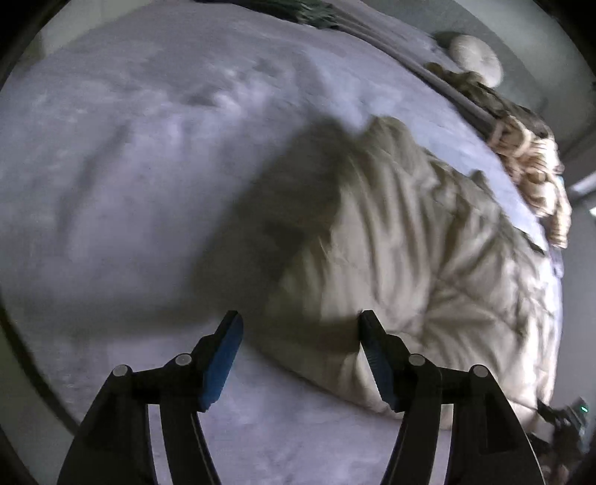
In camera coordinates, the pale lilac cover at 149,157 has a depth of 6 in.
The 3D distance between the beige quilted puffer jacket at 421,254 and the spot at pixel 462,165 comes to 12 in.
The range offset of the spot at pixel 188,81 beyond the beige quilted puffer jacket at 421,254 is 2 in.
